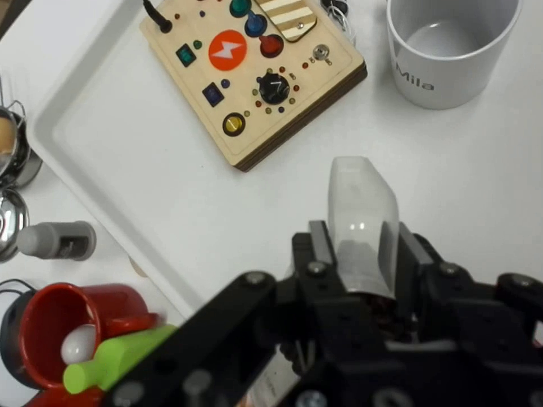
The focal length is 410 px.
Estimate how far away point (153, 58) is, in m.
0.473
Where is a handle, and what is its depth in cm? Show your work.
Pixel: (131, 324)
Opposite edges: (105, 329), (159, 317)
Apparent size = sqrt((159 - 105)**2 + (329 - 317)**2) = 55 px
Physical size ~ 4.8 cm
Depth = focal length * physical size / apparent size = 410 * 4.8 / 55 = 35.8 cm
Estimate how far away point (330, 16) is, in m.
0.410
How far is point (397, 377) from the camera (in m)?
0.077
